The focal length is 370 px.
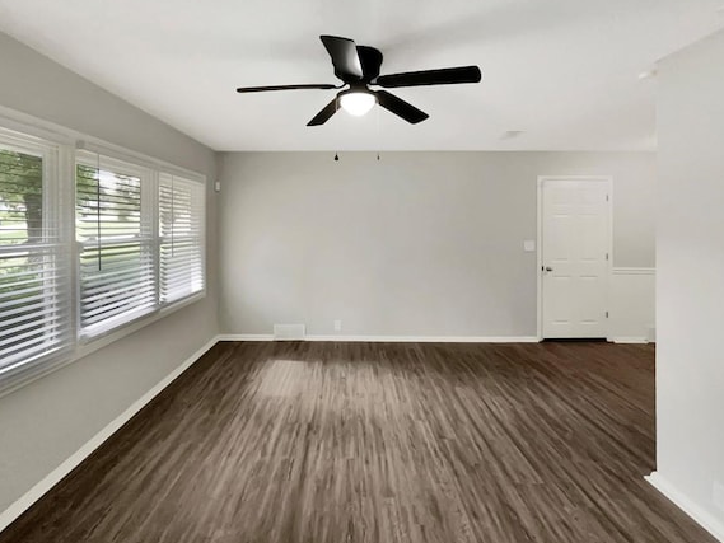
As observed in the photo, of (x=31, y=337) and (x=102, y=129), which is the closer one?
(x=31, y=337)

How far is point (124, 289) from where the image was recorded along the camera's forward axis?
8.96 ft

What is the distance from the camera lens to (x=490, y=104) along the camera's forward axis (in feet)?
9.80

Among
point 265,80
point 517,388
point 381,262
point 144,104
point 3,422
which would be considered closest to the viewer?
point 3,422

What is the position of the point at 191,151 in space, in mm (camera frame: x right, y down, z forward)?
(-1858, -1301, 3920)

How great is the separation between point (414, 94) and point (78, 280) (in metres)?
2.59

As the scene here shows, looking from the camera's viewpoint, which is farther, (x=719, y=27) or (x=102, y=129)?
(x=102, y=129)

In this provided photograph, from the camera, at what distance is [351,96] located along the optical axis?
1.97m

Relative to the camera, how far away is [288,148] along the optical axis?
4441 mm

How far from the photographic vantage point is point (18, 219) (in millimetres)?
1844

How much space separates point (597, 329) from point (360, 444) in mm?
3973

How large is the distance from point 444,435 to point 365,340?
90.4 inches

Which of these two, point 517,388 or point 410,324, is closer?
point 517,388

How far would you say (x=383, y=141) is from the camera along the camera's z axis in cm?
416

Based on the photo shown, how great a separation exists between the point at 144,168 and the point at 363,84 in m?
2.07

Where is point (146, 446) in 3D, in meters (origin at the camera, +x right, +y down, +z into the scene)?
(-1.45, 1.18, 2.43)

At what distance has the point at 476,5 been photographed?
1649mm

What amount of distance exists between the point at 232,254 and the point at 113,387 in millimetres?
2412

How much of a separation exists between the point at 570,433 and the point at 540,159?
3.44m

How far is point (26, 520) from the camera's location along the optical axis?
1774 millimetres

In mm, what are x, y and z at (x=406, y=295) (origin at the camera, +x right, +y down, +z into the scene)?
(572, 314, 4900)

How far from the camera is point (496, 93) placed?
273 centimetres

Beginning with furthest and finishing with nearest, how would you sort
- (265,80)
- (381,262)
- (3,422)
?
(381,262) → (265,80) → (3,422)
